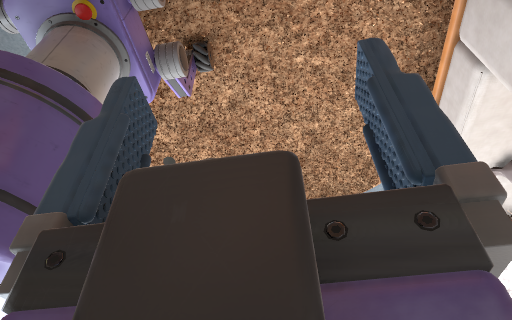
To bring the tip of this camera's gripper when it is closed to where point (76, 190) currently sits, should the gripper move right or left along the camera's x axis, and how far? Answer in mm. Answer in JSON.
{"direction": "left", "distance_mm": 51}

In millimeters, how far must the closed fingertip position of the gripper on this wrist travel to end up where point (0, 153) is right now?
328

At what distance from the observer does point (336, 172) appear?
1.657 m

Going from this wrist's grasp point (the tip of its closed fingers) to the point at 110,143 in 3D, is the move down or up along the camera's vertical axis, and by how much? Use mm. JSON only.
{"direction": "down", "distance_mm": 28}

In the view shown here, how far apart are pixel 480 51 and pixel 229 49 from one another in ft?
2.432

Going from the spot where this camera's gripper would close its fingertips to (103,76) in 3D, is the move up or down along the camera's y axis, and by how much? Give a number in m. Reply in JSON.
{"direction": "up", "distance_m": 0.133}

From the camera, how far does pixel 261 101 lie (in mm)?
1344

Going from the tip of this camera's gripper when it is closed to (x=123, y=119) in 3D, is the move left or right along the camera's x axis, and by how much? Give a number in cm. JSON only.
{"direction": "left", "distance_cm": 4.6}

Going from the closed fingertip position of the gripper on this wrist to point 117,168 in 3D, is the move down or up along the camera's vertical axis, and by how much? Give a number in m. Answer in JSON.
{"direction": "down", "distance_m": 0.037}

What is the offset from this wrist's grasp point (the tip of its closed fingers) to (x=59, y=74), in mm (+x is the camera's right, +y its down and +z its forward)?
(-264, -83, 311)

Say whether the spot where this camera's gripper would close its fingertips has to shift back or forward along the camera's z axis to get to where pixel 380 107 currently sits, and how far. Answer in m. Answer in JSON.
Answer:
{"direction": "back", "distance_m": 0.044}

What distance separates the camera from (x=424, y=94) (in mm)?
109

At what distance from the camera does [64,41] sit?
653mm

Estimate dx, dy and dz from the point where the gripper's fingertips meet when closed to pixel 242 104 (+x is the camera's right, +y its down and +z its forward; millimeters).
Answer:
(-50, -186, 1202)

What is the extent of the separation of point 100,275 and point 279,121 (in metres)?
1.393

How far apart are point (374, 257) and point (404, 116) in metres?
0.056

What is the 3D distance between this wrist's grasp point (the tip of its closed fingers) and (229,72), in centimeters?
113.9

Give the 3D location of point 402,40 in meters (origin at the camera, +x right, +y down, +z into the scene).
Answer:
(0.506, -0.412, 1.180)

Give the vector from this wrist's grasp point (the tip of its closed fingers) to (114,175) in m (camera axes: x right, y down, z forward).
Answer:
(-0.046, 0.039, -0.035)

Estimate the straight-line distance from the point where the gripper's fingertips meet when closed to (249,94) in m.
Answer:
1.189
